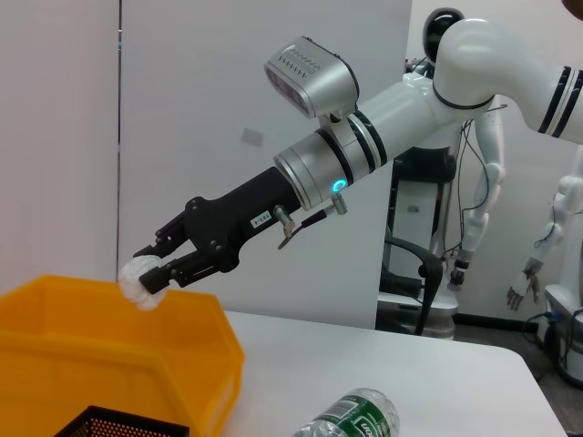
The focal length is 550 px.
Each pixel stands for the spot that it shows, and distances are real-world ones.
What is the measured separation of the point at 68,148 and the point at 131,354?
37.7 centimetres

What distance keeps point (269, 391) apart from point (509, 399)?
0.27m

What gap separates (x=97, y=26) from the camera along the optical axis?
73.3 cm

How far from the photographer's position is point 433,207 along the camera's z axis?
2.52m

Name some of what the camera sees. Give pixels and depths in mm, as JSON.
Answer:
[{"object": "ball", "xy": [130, 273], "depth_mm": 470}]

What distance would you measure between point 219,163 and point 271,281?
0.632 ft

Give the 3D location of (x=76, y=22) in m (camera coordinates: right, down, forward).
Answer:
(-0.256, -0.243, 0.686)

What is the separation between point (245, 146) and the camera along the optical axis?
0.80 m

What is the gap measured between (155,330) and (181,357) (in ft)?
0.12

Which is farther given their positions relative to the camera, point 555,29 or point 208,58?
point 555,29

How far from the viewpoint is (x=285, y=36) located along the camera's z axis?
2.476 feet

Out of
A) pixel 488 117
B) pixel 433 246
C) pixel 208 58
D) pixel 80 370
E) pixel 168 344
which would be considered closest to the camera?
pixel 80 370

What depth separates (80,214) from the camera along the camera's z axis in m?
0.75

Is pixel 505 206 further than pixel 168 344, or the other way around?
pixel 505 206

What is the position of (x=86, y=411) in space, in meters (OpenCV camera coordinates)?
(-0.127, 0.123, 0.359)

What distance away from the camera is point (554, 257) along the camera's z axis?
278.8 cm

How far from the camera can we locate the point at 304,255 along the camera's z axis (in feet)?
2.68

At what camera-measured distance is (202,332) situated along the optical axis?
547 millimetres
